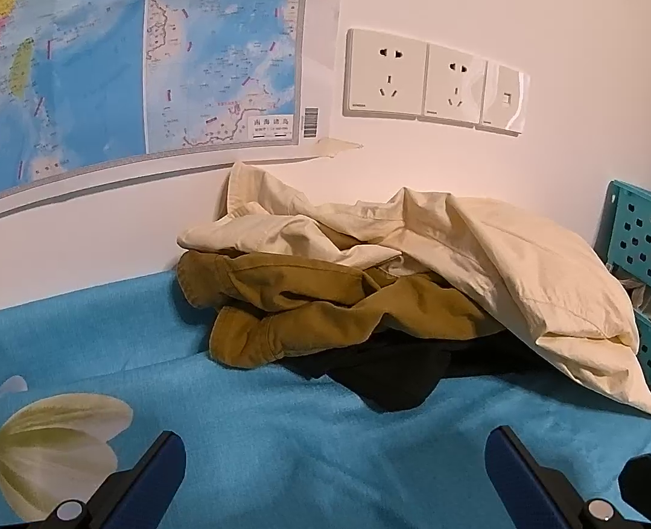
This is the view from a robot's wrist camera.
Estimate depth: the black garment seen at (393, 372). Answer in millimeters. 263
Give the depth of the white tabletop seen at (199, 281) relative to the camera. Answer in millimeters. can't see any white tabletop
What's the distance to the cream garment seen at (531, 269) from the camera position (millimeters)? 249
How far from the camera would you say pixel (325, 116) is (millimeters)? 383
Depth to the brown garment seen at (332, 306), please. Answer in millimeters. 244
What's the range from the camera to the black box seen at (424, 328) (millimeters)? black box not visible
Where in the image do you see any sockets, and how far from the camera (in millimeters)? (435, 79), 415 millimetres
What distance separates pixel (554, 184) from the camera (millimeters)? 585
